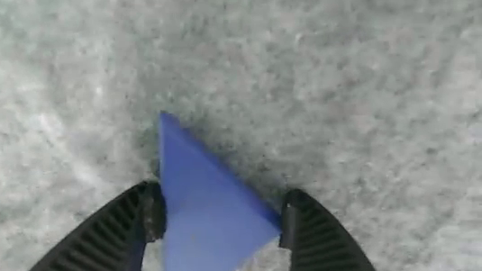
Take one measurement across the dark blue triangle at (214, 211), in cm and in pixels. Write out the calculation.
Actual size ≈ 2.9 cm
Edges: (167, 214), (272, 209)
Size in pixels = √((272 − 167)² + (214 − 209)²) = 105 px
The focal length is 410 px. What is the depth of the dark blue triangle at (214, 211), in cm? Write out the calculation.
Distance from the camera = focal length × actual size / size in pixels = 410 × 2.9 / 105 = 11.3 cm
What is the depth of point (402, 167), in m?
0.113
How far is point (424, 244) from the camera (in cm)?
12.3
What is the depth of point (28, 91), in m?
0.106
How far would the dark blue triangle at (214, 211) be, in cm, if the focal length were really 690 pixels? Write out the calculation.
Distance from the camera = focal length × actual size / size in pixels = 690 × 2.9 / 105 = 19.1 cm
